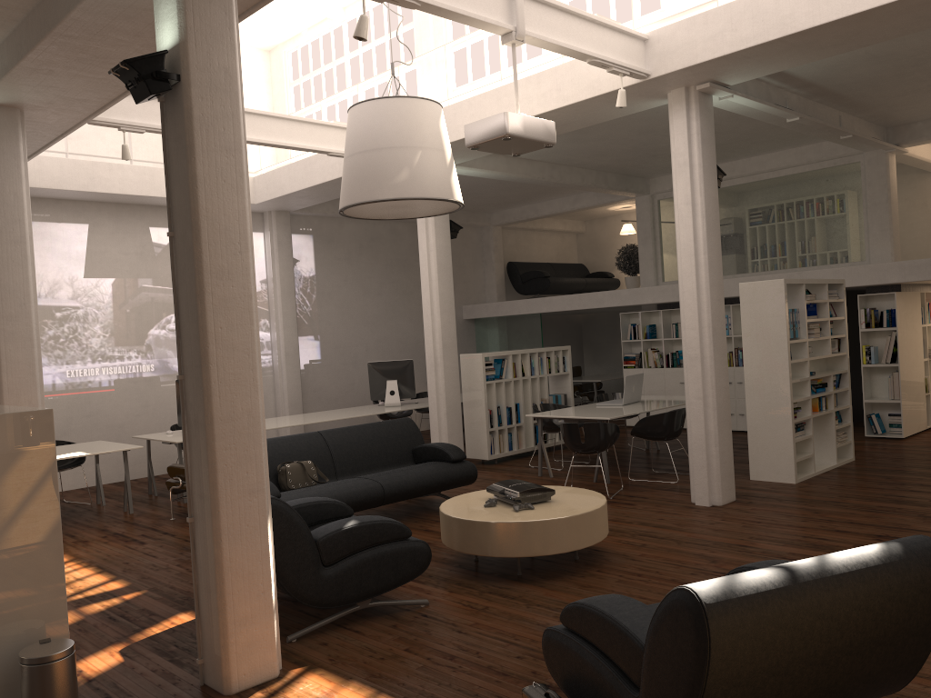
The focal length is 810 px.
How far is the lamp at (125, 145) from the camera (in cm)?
982.0
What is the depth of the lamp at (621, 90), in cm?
885.0
